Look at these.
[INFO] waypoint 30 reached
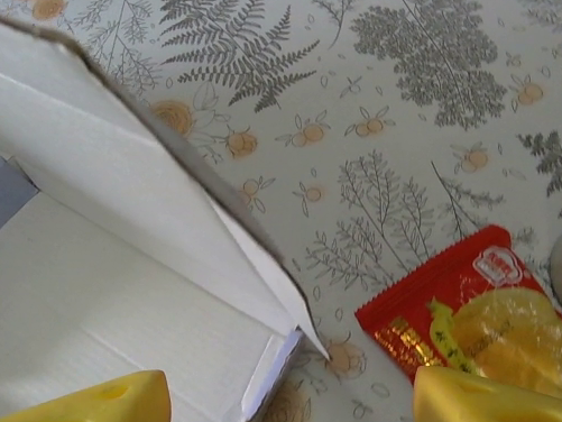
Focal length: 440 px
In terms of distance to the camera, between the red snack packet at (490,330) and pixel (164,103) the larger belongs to pixel (164,103).
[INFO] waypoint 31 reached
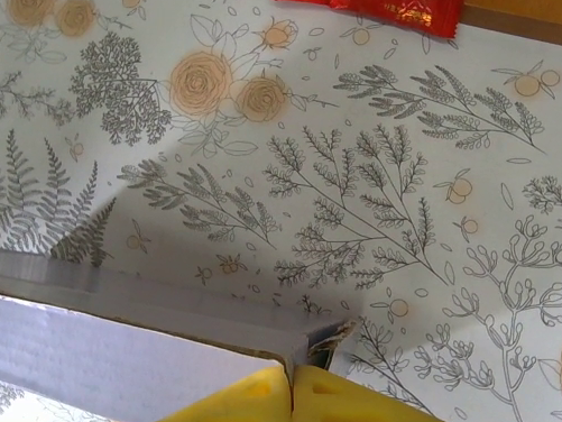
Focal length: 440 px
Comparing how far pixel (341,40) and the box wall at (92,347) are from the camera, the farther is pixel (341,40).
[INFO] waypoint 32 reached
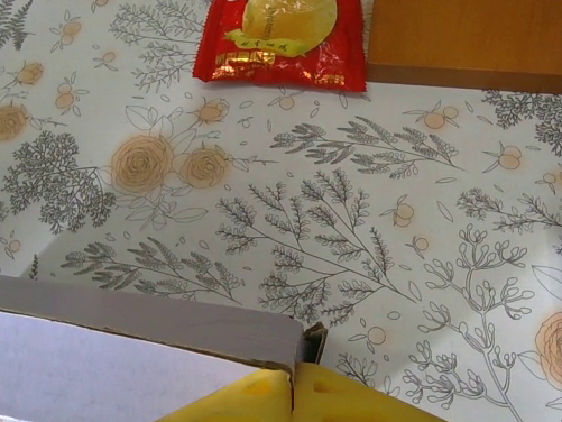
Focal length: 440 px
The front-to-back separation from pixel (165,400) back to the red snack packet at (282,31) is 7.3 inches.
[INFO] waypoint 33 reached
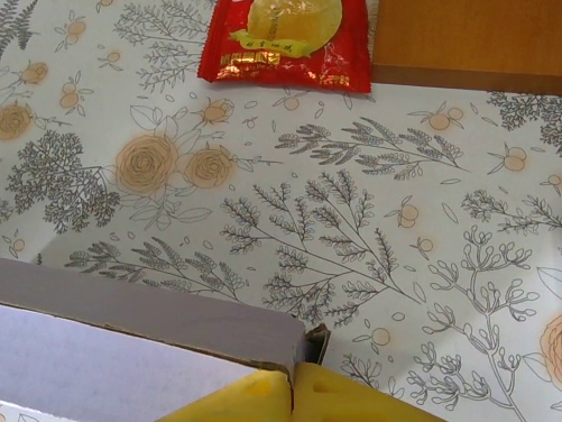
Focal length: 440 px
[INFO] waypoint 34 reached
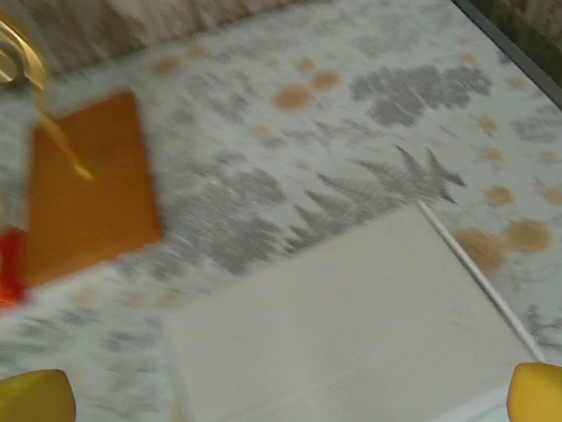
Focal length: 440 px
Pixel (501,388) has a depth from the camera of 9.1 inches.
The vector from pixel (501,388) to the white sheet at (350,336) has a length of 3.4 inches.
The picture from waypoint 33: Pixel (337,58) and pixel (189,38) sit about 4.2 inches from each other.
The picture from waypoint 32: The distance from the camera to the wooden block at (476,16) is 10.2 inches.
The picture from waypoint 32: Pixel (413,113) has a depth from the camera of 10.3 inches.
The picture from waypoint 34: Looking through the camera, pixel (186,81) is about 19.8 inches away.
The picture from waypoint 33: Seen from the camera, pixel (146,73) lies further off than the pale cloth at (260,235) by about 1.9 inches.
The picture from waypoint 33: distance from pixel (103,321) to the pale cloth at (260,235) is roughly 6.1 inches
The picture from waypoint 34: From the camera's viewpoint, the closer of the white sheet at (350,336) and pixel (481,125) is the white sheet at (350,336).
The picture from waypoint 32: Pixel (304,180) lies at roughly 10.1 inches from the camera.
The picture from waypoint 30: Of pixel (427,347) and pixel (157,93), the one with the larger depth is pixel (157,93).
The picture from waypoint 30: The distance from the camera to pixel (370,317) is 7.9 inches.
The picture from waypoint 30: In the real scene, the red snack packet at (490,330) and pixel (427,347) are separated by 1.1 inches, point to point.
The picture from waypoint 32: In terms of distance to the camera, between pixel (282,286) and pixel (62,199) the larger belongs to pixel (62,199).
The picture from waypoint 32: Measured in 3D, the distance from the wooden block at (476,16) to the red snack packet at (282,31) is 4.6 inches.
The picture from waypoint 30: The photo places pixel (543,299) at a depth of 7.3 inches.
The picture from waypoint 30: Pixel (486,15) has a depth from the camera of 11.6 inches.
